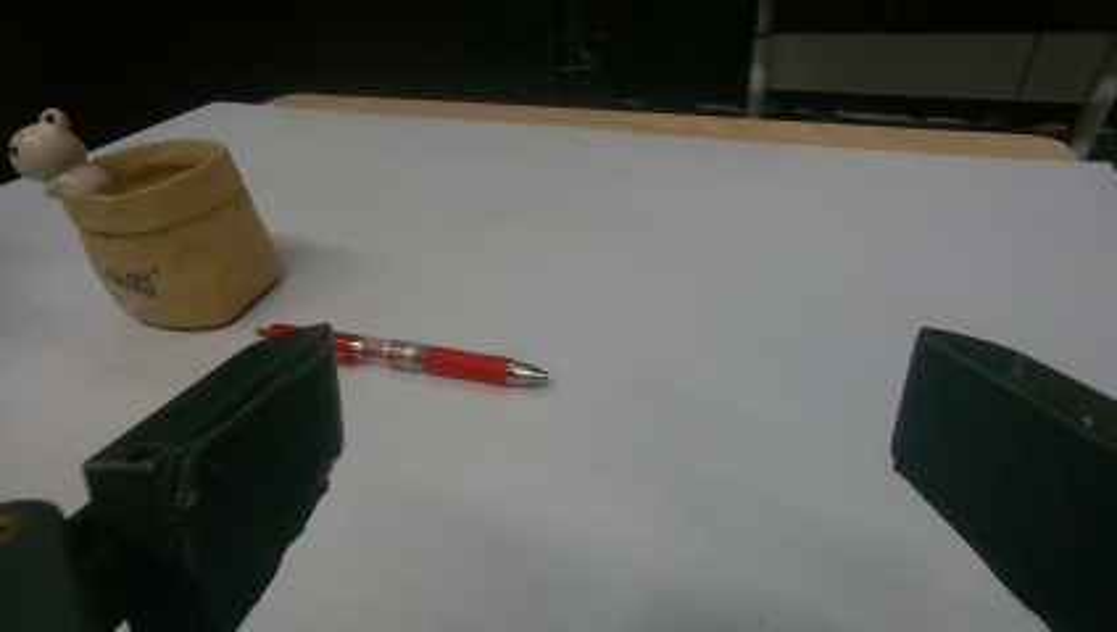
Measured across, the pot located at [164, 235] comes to 80 mm.
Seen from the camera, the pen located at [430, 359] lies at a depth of 243 mm.
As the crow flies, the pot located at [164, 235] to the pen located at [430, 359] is 136 mm.
